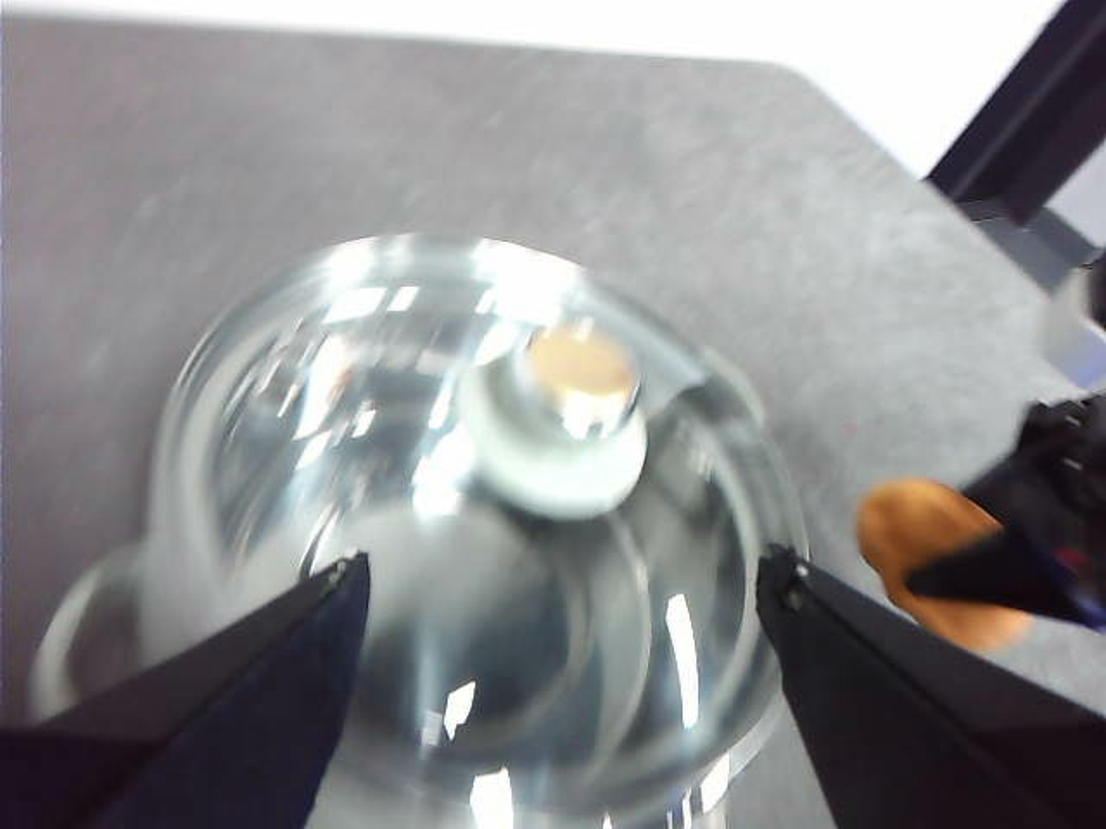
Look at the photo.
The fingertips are 0.254 meters off the table.
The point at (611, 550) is 0.048 meters above the table.
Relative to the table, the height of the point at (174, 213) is 0.000 meters.
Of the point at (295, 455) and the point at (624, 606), the point at (295, 455) is higher.
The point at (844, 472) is 0.000 meters above the table.
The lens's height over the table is 0.365 meters.
